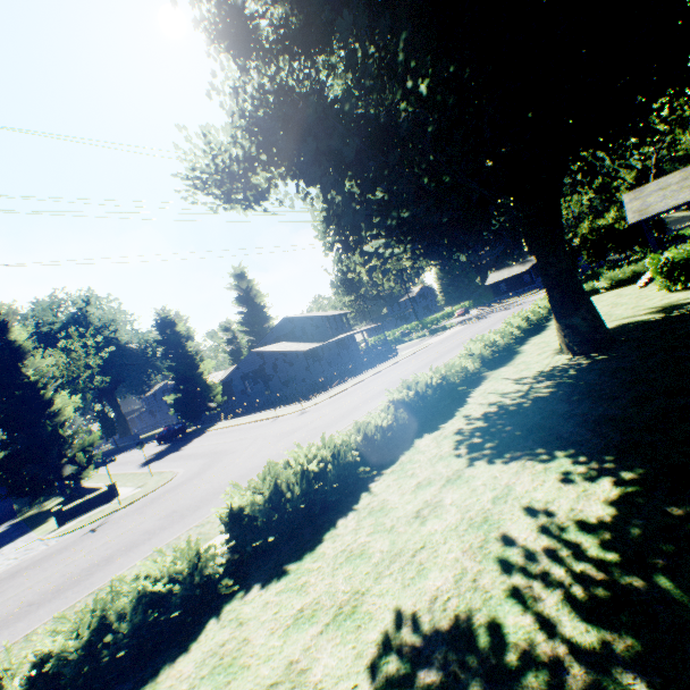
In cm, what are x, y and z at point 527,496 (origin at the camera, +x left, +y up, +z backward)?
(-336, -280, -681)

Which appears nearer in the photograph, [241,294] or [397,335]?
[397,335]

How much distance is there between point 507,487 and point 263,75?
13.0 meters

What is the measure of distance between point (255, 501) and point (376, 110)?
9.97 meters

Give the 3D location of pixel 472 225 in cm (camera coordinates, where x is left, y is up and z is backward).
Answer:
(-418, 393, -1198)

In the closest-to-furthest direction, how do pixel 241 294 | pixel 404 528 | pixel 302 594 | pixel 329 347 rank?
pixel 302 594
pixel 404 528
pixel 329 347
pixel 241 294

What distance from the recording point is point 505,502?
6877mm

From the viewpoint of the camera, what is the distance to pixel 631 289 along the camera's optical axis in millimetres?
27089

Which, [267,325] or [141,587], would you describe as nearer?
[141,587]

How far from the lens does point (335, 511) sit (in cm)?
904

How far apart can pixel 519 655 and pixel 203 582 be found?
5811 mm

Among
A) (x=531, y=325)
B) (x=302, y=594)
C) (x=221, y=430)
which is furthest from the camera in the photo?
(x=221, y=430)

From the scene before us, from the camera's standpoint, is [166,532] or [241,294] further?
[241,294]

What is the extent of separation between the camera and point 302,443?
1735 centimetres

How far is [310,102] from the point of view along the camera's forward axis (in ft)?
24.9

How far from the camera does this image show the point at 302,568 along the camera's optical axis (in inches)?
281

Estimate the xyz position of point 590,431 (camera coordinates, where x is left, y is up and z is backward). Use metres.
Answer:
(-5.55, -1.97, -8.35)

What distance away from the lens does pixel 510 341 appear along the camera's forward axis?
2173 centimetres

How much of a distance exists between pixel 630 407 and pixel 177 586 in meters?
10.5

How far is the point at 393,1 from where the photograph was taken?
8955 mm

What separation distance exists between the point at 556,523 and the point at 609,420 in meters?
4.04

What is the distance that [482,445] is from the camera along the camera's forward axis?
9716 millimetres

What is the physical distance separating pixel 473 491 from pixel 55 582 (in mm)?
12864
